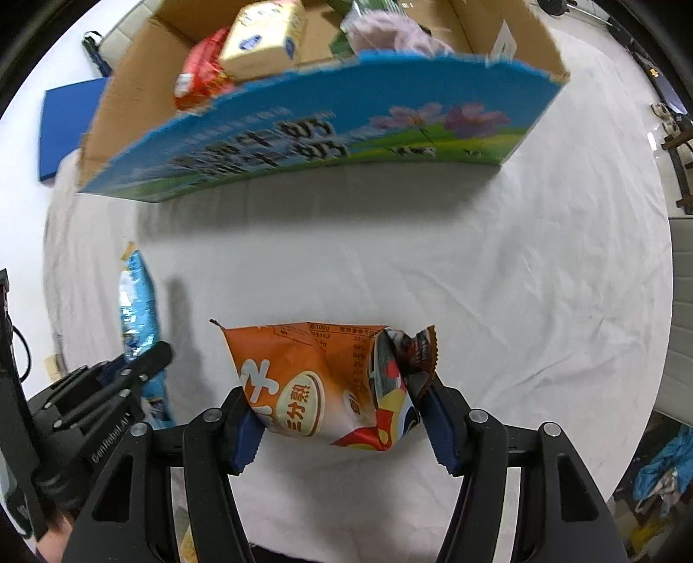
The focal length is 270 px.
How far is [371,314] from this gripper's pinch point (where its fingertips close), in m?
0.066

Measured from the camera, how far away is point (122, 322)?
153 mm

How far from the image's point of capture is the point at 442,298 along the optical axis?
17.6 centimetres

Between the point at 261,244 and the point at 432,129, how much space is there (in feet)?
0.498

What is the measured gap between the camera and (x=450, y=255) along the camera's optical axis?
173 mm

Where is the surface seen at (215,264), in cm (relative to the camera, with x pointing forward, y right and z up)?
(21.8, -11.6, 2.5)

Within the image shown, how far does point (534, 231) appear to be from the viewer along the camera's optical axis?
155mm

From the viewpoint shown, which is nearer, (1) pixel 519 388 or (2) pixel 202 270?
(1) pixel 519 388

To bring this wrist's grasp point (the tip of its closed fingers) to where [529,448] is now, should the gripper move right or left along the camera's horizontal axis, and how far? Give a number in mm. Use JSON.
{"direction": "right", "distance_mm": 55}

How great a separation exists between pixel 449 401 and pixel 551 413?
17.0 cm

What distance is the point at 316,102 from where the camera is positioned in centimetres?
9.8

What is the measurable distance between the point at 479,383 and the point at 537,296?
0.078m

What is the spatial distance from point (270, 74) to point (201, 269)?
7.99 inches

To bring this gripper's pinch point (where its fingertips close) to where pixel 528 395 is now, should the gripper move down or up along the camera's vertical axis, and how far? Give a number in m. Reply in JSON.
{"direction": "down", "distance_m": 0.044}

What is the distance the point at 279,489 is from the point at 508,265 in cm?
30.1

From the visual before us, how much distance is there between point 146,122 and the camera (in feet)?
0.618

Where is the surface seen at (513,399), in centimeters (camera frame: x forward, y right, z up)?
(16.6, 13.1, -8.3)

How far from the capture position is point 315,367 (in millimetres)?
85

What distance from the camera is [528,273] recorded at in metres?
0.159

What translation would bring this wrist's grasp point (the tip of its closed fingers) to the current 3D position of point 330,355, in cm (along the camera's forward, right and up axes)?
(-4.2, -0.6, 1.6)

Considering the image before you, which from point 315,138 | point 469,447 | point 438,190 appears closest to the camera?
point 469,447

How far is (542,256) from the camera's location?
15.5 cm

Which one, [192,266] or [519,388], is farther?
[192,266]

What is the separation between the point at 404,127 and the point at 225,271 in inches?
7.08

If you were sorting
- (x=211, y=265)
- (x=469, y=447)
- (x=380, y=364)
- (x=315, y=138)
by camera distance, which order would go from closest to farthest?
(x=469, y=447) < (x=380, y=364) < (x=315, y=138) < (x=211, y=265)

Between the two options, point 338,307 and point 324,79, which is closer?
point 324,79

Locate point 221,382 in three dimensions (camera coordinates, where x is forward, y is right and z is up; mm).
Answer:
(225, -117, -85)
